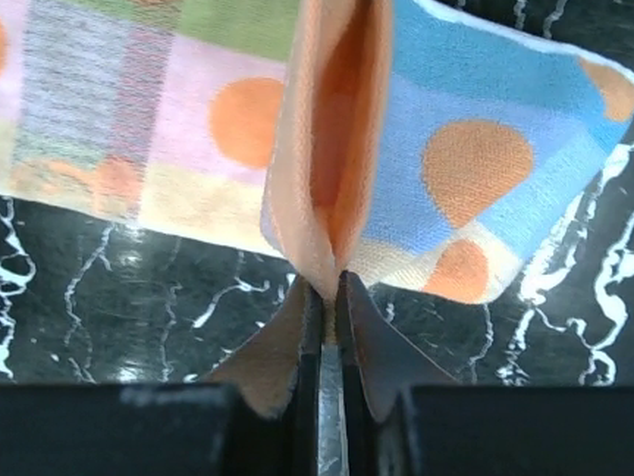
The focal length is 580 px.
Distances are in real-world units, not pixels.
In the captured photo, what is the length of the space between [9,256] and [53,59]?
0.375 feet

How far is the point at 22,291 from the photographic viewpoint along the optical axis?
0.316 meters

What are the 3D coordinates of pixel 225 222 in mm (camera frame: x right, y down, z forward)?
(-45, -8, 284)

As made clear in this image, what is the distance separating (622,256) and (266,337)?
0.865 ft

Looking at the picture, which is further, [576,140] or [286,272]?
[286,272]

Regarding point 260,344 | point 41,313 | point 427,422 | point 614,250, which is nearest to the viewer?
point 427,422

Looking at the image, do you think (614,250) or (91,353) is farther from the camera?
(91,353)

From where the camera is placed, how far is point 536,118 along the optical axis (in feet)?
0.856

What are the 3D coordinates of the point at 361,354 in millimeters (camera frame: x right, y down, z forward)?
(7, 19, 94)

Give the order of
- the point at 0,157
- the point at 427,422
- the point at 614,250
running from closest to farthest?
the point at 427,422
the point at 0,157
the point at 614,250

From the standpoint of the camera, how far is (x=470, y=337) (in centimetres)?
32.4

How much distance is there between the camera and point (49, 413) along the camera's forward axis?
34 mm

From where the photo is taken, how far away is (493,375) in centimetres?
33.5

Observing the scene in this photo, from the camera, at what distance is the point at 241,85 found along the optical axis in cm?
25.7

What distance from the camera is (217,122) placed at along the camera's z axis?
264mm

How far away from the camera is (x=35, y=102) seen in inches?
10.12

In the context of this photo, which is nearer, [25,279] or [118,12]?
[118,12]

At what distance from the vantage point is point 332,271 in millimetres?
138

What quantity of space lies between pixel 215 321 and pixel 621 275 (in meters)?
0.224

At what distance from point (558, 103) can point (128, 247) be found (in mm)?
225

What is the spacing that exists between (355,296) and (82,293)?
0.234m

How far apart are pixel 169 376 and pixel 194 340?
0.100ft

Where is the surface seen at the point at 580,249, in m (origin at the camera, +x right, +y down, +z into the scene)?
(0.140, 0.006, 0.300)
